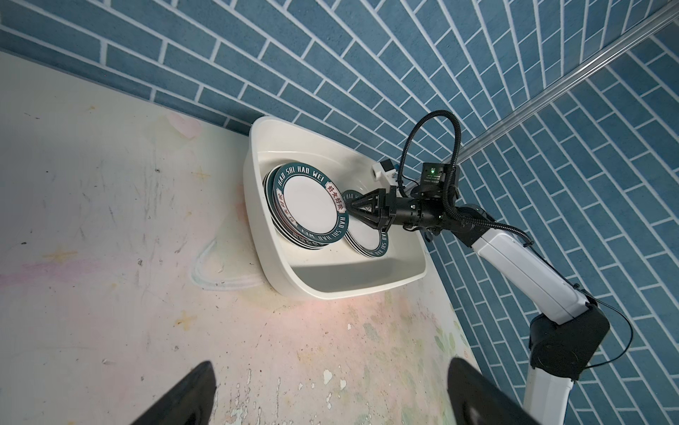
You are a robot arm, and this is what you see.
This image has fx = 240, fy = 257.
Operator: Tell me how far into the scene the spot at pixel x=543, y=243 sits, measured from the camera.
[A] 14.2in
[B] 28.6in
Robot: [B] 28.6in
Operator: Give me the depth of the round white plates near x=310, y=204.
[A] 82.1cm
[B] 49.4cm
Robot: [B] 49.4cm
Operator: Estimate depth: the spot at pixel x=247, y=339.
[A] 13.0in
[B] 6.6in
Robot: [A] 13.0in
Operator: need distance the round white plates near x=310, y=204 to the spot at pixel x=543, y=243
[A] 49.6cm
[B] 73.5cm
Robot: [B] 73.5cm
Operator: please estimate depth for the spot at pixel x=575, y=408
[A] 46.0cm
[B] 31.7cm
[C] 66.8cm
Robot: [C] 66.8cm
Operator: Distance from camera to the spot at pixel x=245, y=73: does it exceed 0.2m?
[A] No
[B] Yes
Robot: [B] Yes
